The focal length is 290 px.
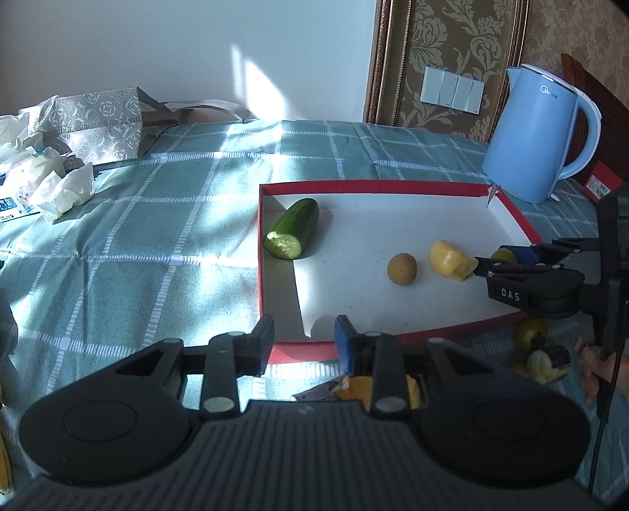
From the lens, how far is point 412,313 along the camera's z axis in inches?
9.07

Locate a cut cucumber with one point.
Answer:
(293,228)

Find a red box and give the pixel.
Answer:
(602, 179)

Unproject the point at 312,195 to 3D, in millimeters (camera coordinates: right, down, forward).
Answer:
(8, -60, 320)

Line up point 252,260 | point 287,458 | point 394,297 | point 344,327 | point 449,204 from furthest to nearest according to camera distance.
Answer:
point 449,204
point 252,260
point 394,297
point 344,327
point 287,458

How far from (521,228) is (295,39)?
59.9 centimetres

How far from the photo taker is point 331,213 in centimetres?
32.3

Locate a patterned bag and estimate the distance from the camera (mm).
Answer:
[98,122], 362 mm

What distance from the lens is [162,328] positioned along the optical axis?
207 millimetres

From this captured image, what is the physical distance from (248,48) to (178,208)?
485 millimetres

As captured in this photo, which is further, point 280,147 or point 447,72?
point 447,72

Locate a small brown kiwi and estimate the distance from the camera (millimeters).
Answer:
(402, 267), 234 millimeters

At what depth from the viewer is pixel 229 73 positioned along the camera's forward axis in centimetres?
60.3

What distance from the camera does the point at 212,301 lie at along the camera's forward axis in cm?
23.2

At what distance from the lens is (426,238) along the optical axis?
0.300 meters

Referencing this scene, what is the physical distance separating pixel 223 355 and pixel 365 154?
0.432m

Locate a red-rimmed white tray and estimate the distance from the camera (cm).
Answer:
[393,186], 32.7 cm

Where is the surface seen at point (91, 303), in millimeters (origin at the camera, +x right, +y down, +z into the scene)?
(-196, 49, 214)

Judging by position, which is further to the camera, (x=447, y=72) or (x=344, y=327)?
(x=447, y=72)

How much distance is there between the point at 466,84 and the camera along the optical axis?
54.6cm

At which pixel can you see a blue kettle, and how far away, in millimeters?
(541, 134), 339 millimeters

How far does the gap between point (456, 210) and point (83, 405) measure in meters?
0.395

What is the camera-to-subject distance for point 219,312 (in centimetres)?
22.5
